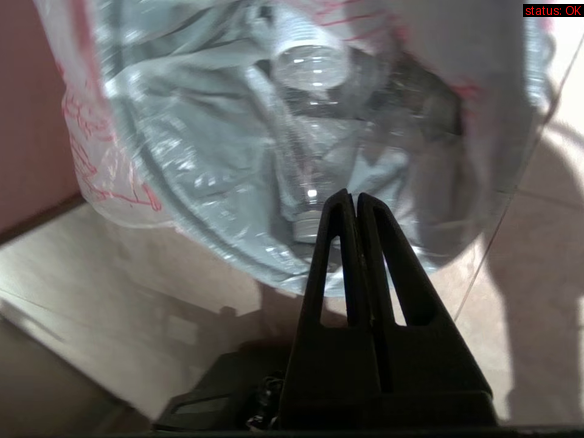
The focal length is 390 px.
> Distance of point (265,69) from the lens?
Depth: 25.6 centimetres.
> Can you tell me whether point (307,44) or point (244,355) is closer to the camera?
Point (307,44) is closest.
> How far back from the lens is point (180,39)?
Maybe 24.8 centimetres.
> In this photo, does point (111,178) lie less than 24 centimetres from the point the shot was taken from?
No.
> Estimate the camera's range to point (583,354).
Approximately 50.0 centimetres.
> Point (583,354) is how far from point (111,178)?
It's about 69.9 centimetres.
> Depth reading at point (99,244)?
81.4 centimetres from the camera.
